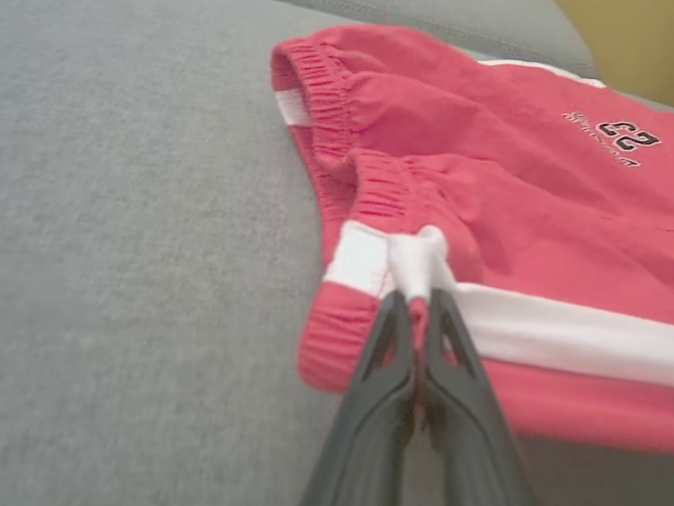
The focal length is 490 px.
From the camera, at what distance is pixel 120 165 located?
0.700ft

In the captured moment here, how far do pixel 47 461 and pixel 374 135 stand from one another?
165mm

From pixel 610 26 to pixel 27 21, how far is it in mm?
713

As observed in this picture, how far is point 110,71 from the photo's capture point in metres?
0.258

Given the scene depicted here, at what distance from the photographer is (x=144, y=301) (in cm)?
17.5

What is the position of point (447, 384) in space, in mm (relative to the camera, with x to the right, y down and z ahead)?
(17, 21, 75)

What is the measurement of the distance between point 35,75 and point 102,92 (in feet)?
0.099

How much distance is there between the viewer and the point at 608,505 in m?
0.157

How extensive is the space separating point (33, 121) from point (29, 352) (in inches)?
4.36

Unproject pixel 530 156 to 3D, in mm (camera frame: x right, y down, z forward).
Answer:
(99, -50, 241)

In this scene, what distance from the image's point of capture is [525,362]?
107 millimetres

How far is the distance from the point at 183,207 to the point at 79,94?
86mm

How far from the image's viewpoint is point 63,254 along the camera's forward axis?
0.181m

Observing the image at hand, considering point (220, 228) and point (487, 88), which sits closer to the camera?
point (220, 228)

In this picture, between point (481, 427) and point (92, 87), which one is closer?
point (481, 427)

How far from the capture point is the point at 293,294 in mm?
186

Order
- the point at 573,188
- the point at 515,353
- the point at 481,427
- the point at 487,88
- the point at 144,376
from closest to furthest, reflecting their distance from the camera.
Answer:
the point at 481,427, the point at 515,353, the point at 144,376, the point at 573,188, the point at 487,88

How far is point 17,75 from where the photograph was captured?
242mm

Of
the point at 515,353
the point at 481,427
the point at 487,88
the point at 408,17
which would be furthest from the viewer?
the point at 408,17

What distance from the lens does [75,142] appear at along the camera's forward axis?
21.8 cm

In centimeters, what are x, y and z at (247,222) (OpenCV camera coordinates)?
(-3.5, -1.2, 20.5)

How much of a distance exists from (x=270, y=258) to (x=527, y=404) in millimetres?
118

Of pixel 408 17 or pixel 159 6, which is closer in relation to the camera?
pixel 159 6
